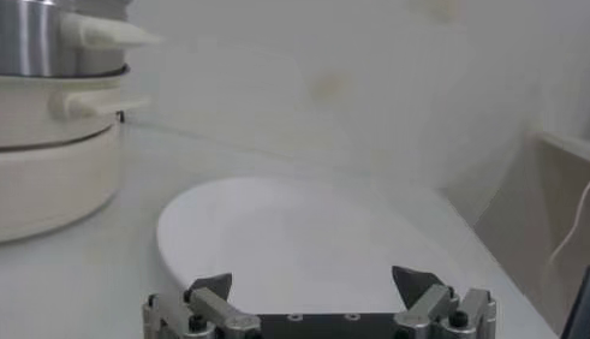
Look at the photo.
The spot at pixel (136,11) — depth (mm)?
706 millimeters
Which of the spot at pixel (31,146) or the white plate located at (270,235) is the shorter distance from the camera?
the spot at pixel (31,146)
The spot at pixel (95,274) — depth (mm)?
334 millimeters
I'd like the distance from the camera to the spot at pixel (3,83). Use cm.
29.2 centimeters
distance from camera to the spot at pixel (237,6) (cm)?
69.7 centimeters
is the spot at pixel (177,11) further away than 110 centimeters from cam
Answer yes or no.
no
